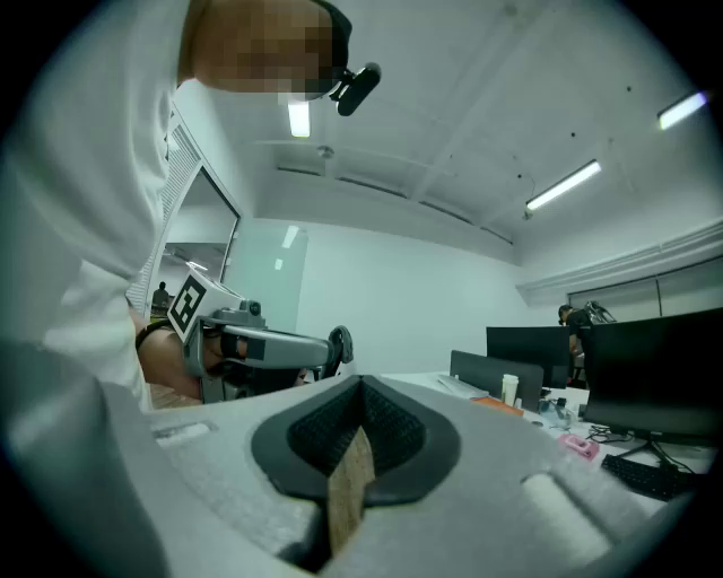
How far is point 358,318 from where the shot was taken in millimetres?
2141

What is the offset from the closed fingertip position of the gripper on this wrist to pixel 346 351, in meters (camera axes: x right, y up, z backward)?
(-0.152, -0.532, -1.440)

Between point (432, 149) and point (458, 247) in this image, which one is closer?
point (432, 149)

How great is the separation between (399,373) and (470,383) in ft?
3.674

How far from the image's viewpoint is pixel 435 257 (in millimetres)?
2611

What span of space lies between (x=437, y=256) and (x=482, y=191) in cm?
153.6

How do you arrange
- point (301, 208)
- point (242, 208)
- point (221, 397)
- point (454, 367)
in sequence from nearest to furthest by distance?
point (221, 397) → point (454, 367) → point (242, 208) → point (301, 208)

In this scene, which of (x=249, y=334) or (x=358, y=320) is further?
(x=358, y=320)

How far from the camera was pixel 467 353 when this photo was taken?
3.896 ft

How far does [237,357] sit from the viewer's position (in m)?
0.152

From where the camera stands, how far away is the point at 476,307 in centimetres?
255.1

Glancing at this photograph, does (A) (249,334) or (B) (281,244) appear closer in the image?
(A) (249,334)

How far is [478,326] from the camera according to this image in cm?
247.6

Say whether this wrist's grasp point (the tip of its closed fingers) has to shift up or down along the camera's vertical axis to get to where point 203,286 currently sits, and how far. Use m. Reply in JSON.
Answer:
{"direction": "up", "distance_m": 0.057}

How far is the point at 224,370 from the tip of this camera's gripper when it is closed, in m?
0.178

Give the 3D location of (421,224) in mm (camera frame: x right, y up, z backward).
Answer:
(1017, 1136, -2756)

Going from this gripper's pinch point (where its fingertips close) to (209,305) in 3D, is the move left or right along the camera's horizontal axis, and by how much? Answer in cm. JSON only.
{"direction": "left", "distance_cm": 16.8}

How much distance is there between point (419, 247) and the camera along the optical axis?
102.16 inches

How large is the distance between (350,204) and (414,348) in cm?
236.2

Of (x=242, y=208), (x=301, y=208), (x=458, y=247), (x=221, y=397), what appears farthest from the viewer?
(x=458, y=247)

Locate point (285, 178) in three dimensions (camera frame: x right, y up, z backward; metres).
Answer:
(-1.328, 1.892, -2.461)

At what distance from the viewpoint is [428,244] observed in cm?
265.6

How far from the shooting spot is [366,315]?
2168 millimetres

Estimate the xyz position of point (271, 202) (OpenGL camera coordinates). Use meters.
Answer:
(-1.423, 1.357, -2.300)

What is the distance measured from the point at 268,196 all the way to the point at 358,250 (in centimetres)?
171.3

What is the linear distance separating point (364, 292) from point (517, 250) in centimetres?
390.6

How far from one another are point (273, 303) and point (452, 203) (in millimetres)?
3560
